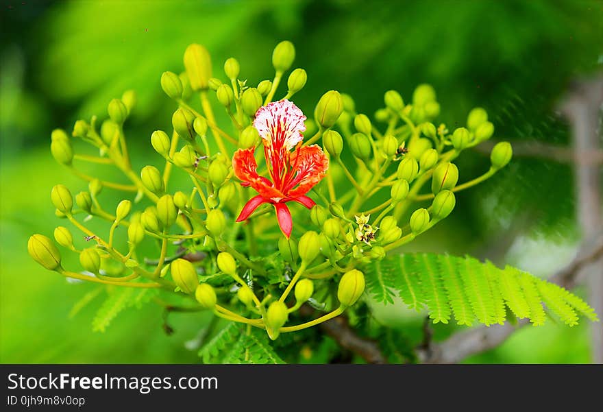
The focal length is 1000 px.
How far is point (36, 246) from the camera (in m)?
0.655
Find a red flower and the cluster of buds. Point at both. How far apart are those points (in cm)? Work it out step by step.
Red flower: pixel (280, 162), depth ~ 66.6 cm
Cluster of buds: pixel (260, 192), depth ~ 65.2 cm
Offset in the image plane ~ 2.3 cm
Depth offset = 66.6 - 65.2 = 1.4 cm
Straight-line distance = sqrt(offset in the image plane**2 + depth offset**2) = sqrt(2.3**2 + 1.4**2) = 2.7 cm
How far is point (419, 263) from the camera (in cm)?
75.5
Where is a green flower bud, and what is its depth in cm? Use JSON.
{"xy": [197, 66], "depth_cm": 74.1}
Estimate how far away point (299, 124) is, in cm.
66.1
